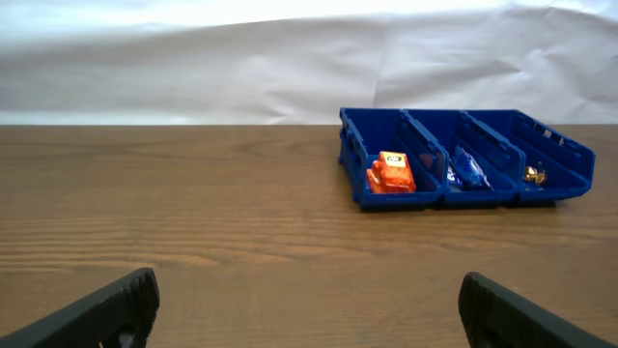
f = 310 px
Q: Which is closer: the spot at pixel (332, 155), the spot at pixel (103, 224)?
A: The spot at pixel (103, 224).
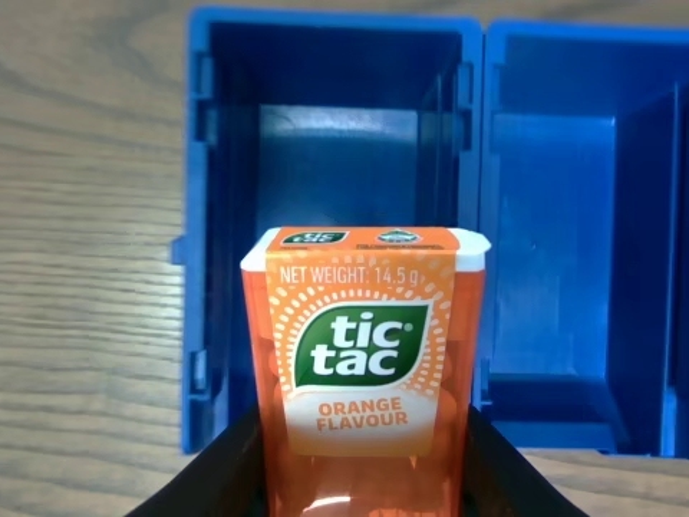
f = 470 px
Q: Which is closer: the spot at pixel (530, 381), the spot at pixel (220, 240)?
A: The spot at pixel (220, 240).
